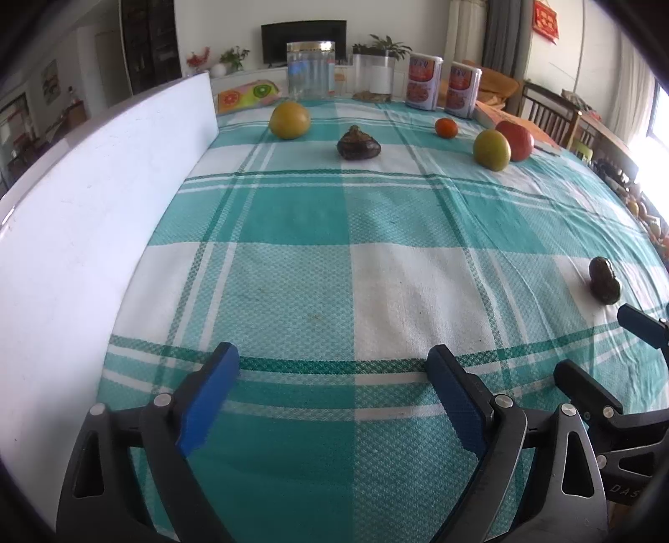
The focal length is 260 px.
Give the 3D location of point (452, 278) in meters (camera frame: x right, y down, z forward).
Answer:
(0.073, 0.001, 0.144)

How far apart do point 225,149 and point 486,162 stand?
313 mm

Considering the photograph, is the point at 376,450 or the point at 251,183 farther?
the point at 251,183

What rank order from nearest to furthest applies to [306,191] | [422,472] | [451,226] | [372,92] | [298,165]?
[422,472]
[451,226]
[306,191]
[298,165]
[372,92]

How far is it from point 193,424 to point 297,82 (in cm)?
52.5

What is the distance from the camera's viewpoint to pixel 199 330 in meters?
0.123

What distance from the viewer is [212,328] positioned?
0.124m

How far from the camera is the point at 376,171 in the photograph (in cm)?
22.4

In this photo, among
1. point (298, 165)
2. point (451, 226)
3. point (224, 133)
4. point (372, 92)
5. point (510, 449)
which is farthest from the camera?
point (372, 92)

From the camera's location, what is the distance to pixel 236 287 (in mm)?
140

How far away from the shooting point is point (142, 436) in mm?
47

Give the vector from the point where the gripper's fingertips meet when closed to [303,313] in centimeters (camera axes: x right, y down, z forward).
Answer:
(-1.4, -1.6, 0.1)

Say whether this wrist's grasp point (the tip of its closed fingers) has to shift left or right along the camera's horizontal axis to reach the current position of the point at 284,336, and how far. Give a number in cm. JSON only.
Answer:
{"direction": "left", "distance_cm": 2.3}

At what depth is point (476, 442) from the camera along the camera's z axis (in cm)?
5.9

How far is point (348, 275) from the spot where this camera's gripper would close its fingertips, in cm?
4.0

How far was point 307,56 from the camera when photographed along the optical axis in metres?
0.340

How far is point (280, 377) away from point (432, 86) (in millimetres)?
522

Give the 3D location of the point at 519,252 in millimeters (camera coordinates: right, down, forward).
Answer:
(148, -19, 163)

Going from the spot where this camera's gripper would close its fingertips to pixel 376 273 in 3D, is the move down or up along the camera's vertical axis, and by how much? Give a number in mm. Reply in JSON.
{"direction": "up", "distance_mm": 36}

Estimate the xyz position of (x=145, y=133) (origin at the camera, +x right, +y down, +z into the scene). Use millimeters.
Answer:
(-146, -112, 140)

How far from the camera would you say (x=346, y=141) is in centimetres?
22.6

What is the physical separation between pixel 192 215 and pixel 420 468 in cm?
22.2

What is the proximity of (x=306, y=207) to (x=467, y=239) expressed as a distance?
0.397ft

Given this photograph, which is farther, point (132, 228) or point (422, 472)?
point (132, 228)

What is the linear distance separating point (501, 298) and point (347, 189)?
14.2cm

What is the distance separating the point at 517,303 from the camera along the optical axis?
0.132 m

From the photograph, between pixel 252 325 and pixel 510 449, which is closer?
pixel 510 449
